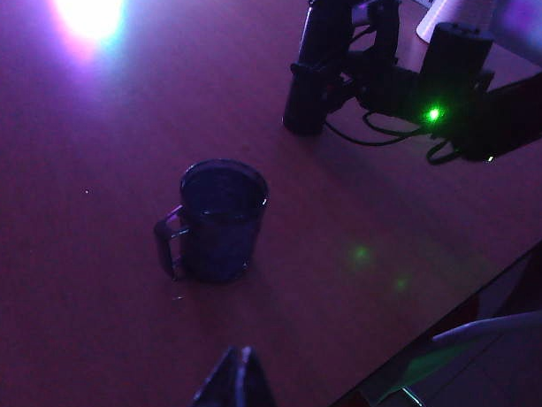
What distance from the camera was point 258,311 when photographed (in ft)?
1.273

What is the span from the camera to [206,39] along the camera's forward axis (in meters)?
0.780

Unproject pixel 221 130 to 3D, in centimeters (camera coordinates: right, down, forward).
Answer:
(-7.2, -10.6, 58.4)

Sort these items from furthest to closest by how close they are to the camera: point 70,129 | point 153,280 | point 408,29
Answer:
point 408,29, point 70,129, point 153,280

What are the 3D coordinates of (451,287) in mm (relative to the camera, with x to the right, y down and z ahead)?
(202, 94, 450)

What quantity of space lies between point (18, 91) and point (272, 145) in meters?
0.362

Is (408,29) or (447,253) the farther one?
(408,29)

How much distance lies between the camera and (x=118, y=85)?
62.0 cm

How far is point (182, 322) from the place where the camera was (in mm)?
368

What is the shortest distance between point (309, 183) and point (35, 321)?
337 millimetres

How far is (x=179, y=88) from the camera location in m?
0.642

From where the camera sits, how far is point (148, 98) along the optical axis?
1.994 feet

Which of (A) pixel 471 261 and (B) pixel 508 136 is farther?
(A) pixel 471 261

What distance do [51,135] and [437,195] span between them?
518 mm

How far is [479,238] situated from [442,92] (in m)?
0.203

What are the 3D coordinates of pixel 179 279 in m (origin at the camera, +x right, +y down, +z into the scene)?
(-0.090, 0.074, 0.397)

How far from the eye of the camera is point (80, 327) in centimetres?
35.0

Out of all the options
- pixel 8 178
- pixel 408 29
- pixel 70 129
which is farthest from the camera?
pixel 408 29

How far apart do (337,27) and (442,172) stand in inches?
10.61

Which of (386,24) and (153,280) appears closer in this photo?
(153,280)

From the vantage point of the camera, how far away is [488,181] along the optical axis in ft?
1.992

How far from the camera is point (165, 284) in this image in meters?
0.393

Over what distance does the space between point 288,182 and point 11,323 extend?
0.330 meters
